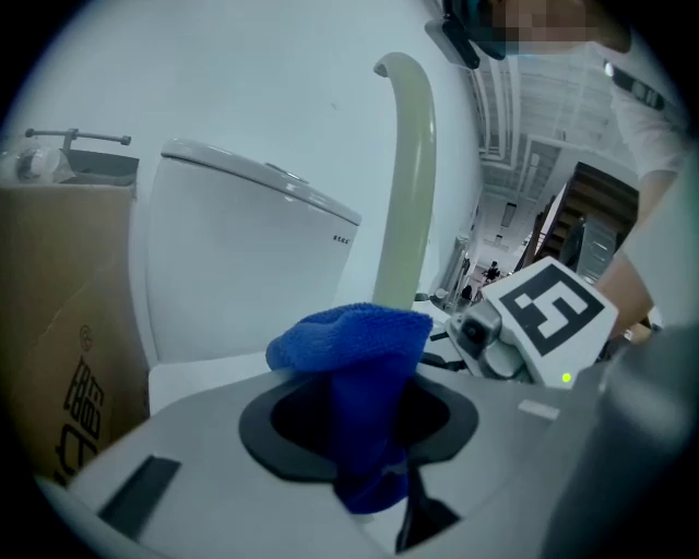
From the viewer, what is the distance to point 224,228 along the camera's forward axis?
188 millimetres

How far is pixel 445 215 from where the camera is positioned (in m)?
1.338

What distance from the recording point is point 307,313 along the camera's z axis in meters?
0.364

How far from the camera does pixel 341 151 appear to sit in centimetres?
46.1

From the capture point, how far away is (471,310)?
0.330 feet

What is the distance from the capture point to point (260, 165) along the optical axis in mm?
183

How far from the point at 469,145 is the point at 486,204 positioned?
2.593 metres

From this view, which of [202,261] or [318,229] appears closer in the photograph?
[202,261]

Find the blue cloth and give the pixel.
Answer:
(346, 339)

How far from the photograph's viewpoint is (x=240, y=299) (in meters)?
0.244

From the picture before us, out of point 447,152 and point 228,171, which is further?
point 447,152

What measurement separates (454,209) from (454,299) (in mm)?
1183

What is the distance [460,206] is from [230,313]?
2212 mm

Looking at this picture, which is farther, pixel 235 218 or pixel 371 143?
pixel 371 143

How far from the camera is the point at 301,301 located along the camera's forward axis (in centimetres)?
33.8

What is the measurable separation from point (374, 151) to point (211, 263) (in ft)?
2.172

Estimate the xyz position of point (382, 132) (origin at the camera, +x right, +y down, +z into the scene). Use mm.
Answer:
(131, -595, 532)

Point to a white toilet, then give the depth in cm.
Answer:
(239, 272), 22.7 cm

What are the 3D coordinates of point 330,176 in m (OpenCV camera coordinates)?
(-0.065, -0.329, 0.476)
